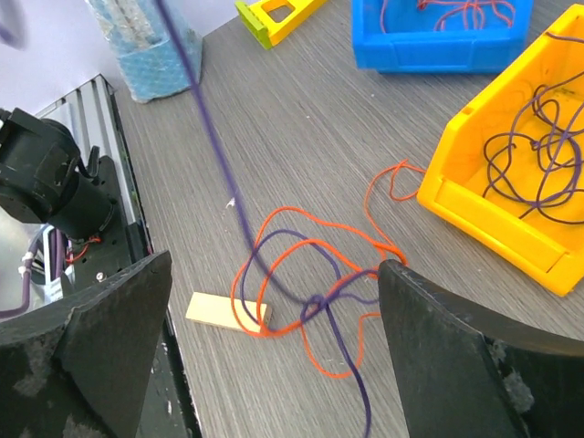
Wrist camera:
<question>Of the two, the blue bin seen at <439, 41> and the yellow bin seen at <498, 214>, which is closest to the camera? Tell me briefly.</question>
<answer>The yellow bin is nearer.</answer>
<question>Compute the norm of the vector from the yellow bin seen at <498, 214> to the small wooden block seen at <224, 312>. Tell me briefly.</question>
<answer>It's about 22.6 cm.</answer>
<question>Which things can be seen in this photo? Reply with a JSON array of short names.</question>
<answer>["purple cord", "orange cord", "blue bin", "yellow bin", "wooden block", "black gripper fingers", "table", "robotic equipment"]</answer>
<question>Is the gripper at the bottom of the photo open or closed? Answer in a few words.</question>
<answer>It is open.</answer>
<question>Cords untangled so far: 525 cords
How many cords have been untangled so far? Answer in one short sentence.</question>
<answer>So far, 525 cords have been untangled.</answer>
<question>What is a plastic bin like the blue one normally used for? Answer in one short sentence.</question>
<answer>It is normally used for storing and sorting small items.</answer>
